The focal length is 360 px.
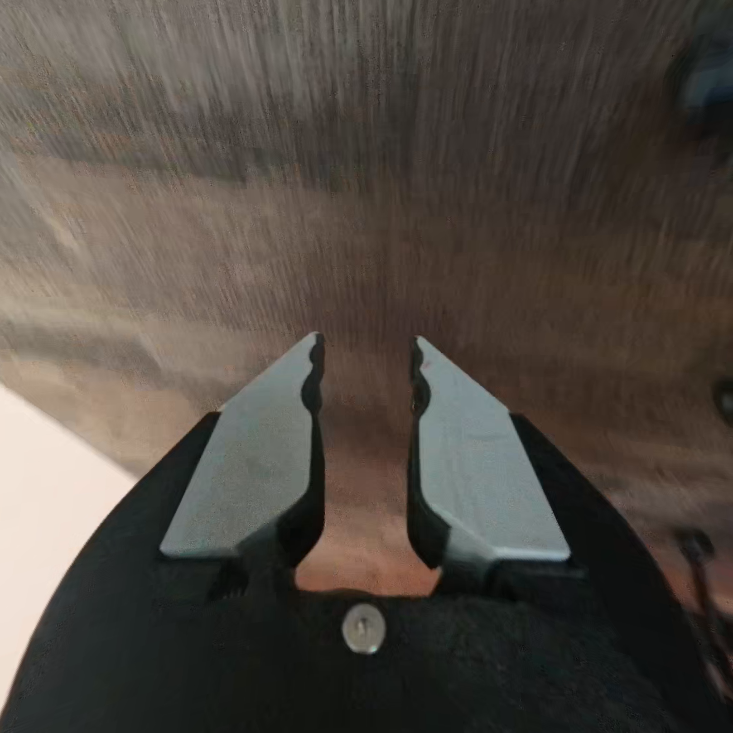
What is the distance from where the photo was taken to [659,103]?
0.276 m

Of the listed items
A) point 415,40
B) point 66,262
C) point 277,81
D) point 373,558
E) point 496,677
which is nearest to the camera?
point 496,677

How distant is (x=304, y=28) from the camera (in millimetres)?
287

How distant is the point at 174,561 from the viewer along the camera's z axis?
0.061m

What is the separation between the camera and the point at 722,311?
0.396 metres

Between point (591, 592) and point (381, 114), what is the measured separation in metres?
0.368

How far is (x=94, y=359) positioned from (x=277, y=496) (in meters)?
0.958

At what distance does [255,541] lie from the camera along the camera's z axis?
6.4 cm

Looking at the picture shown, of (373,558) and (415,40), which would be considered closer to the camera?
(415,40)

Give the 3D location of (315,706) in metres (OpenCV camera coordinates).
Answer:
(-0.006, 0.040, 0.042)

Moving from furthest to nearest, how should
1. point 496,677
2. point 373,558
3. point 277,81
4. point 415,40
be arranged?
point 373,558, point 277,81, point 415,40, point 496,677

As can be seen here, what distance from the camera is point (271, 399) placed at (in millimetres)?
98

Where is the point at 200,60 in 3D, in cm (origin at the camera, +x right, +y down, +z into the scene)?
(-14.3, -26.1, 32.0)

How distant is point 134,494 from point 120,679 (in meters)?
0.035

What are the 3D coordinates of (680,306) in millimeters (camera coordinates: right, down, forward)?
(345, -64, 403)

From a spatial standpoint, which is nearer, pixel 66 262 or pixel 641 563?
pixel 641 563

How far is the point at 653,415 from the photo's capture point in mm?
555

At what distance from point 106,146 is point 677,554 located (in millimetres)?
1490

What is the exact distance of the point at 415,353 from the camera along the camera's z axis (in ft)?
0.394

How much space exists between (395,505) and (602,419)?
29.26 inches

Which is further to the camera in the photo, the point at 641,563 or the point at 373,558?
the point at 373,558

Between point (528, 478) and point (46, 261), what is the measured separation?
0.761 m

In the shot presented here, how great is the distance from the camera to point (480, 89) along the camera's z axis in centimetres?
29.3
